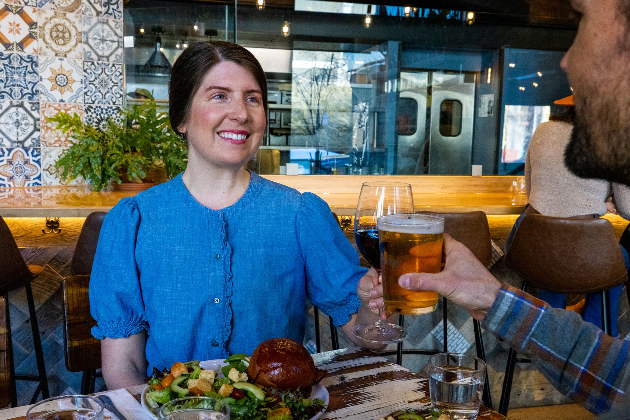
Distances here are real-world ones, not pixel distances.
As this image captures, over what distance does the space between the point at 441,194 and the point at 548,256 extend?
5.23 ft

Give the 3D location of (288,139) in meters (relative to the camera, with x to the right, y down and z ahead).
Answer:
(-0.23, -0.60, 4.77)

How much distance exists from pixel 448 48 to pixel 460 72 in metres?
0.25

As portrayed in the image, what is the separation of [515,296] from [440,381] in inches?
7.8

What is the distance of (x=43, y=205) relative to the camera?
8.36 feet

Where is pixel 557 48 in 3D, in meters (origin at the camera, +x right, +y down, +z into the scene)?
(2.39, -1.59, 5.46)

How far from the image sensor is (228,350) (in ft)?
4.72

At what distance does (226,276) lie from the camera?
143 cm

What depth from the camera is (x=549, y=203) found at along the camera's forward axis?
2714 mm

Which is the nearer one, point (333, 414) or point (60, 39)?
point (333, 414)

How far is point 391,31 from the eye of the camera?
5051 mm

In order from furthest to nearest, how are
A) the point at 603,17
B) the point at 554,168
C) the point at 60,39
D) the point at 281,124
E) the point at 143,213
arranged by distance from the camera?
the point at 281,124 > the point at 60,39 > the point at 554,168 > the point at 143,213 > the point at 603,17

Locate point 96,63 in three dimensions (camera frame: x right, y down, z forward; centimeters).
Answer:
(-146, -98, 370)

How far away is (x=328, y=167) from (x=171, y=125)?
3.20 metres

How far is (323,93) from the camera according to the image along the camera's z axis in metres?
4.83

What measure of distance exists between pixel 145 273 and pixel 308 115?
3.53m

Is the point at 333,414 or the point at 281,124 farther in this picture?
the point at 281,124

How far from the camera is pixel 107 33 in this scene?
12.2 ft

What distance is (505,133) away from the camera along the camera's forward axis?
531cm

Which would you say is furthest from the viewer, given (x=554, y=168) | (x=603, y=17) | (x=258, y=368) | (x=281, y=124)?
(x=281, y=124)

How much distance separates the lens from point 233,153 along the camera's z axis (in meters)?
1.47

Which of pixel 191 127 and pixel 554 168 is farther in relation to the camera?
pixel 554 168

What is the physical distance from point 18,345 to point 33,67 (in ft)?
5.86
